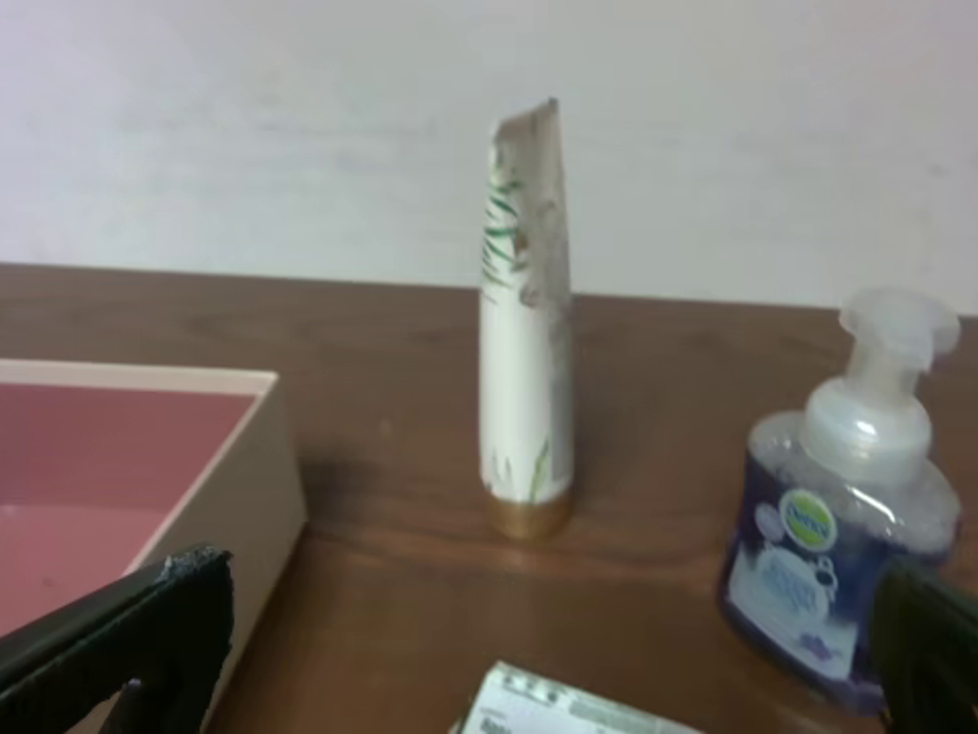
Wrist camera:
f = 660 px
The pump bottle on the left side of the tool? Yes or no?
no

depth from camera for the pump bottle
approx. 22.7 cm

